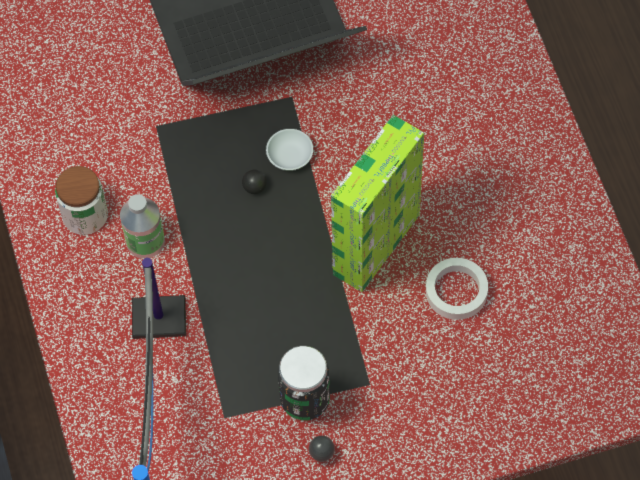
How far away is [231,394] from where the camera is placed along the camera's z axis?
337.0 centimetres

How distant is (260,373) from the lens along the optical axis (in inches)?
133.31

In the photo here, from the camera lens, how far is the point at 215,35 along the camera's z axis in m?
3.665

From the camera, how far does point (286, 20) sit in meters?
3.676

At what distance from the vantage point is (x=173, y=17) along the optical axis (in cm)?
368.4

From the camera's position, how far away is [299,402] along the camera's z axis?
10.732 feet

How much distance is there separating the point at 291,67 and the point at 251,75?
0.241ft

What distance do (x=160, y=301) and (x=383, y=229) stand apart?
1.274 feet

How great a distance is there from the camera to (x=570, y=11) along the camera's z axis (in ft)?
14.717

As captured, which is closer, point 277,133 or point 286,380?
point 286,380

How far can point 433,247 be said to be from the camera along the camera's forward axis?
137.17 inches

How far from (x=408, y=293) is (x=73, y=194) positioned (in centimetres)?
58.9

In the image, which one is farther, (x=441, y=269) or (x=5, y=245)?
(x=5, y=245)

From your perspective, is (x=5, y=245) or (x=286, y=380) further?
(x=5, y=245)

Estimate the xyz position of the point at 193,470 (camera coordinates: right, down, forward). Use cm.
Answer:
(-20.6, 37.6, 331.3)

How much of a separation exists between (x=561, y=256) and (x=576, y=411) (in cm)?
28.4

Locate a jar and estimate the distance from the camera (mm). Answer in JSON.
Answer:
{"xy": [304, 383], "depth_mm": 3231}

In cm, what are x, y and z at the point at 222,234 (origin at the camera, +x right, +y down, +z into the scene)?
(-16.8, -0.9, 350.2)
